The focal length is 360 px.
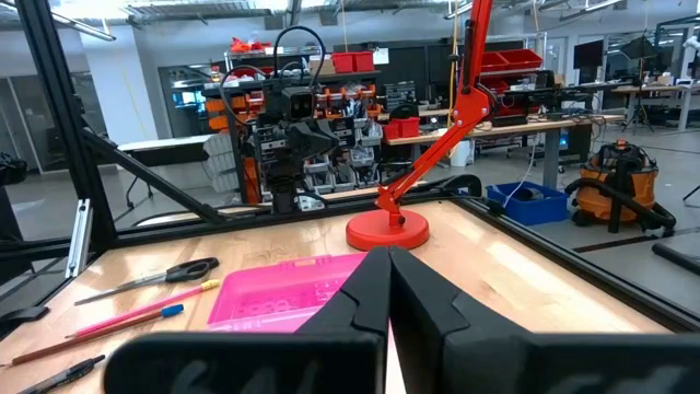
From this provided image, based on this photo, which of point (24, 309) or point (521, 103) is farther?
point (521, 103)

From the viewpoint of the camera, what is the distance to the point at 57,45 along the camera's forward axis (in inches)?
23.25

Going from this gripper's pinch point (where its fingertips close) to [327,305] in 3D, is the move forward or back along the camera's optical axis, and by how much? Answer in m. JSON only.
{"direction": "back", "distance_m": 0.042}

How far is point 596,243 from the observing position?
2.273 metres

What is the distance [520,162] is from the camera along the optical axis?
3.988 metres

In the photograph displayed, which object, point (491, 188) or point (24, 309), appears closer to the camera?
point (24, 309)

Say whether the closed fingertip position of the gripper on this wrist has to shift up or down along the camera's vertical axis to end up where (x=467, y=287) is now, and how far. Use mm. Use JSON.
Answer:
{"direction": "down", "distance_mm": 94}

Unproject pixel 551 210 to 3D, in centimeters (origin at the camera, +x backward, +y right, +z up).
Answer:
(-263.9, 149.7, -8.5)

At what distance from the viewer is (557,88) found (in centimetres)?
330.9

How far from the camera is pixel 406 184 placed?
559 millimetres

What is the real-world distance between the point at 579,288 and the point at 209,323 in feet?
1.420

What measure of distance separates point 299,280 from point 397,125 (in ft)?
6.687

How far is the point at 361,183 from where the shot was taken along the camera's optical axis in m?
2.364

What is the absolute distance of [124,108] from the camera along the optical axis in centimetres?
445.8

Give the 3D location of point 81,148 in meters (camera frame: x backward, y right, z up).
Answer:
(-0.631, -0.486, 0.092)

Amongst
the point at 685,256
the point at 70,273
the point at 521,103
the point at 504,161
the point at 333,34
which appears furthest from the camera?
the point at 333,34

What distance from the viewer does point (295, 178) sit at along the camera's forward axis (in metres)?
0.748

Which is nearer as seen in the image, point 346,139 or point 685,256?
point 346,139

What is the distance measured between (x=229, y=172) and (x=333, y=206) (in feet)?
6.657

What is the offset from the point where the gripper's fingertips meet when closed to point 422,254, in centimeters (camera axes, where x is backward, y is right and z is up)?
(-43.9, 9.9, -6.7)

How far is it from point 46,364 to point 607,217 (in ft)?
9.709

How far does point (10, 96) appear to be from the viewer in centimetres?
422.1

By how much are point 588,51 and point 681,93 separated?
231.6 centimetres

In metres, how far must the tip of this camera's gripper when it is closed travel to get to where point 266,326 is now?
0.297

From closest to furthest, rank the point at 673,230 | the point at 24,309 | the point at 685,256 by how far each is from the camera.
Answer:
the point at 24,309, the point at 685,256, the point at 673,230

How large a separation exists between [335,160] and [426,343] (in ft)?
7.827

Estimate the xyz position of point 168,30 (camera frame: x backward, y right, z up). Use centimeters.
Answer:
(-453.7, -236.0, 218.3)
